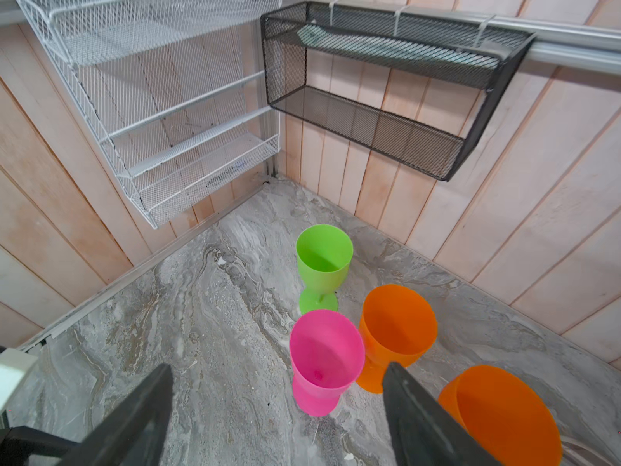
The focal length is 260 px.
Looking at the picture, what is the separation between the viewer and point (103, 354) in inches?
16.47

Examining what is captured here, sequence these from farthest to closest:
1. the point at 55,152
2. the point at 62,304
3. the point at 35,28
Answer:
the point at 62,304 > the point at 55,152 > the point at 35,28

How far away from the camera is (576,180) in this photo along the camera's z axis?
1.347 ft

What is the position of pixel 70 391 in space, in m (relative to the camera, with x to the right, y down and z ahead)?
(-0.393, 0.243, 0.380)

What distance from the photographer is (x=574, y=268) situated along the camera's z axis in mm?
468

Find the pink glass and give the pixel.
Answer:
(325, 359)

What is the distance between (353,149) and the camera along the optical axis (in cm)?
60.0

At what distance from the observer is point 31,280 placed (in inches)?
16.62

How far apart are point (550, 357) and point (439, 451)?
565 mm

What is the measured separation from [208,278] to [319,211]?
311mm

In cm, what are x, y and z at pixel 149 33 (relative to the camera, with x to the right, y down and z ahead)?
(-21.2, -24.6, 31.2)

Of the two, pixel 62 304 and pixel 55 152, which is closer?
pixel 55 152

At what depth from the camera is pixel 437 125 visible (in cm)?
47.4

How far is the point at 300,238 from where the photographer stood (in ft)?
1.31

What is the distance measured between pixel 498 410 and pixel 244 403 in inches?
12.68

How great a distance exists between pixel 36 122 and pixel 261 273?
43.6 centimetres

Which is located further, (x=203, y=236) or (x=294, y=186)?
(x=294, y=186)

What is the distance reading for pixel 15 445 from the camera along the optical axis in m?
0.18
